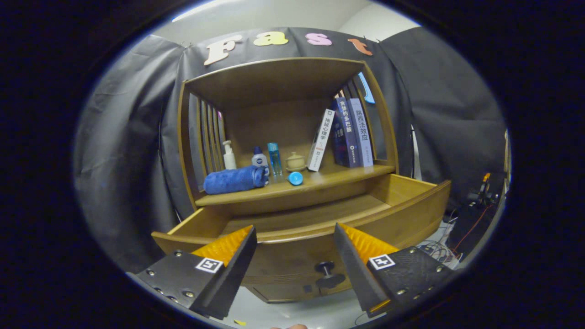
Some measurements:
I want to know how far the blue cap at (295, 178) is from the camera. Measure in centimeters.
33.9 centimeters.
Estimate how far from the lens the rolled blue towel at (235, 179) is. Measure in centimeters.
35.3 centimeters.
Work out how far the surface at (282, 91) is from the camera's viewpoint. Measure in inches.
20.3 inches.
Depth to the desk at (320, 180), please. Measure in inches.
14.1 inches.
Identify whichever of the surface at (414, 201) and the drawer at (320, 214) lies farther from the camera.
The drawer at (320, 214).
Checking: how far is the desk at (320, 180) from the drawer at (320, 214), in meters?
0.121 meters.
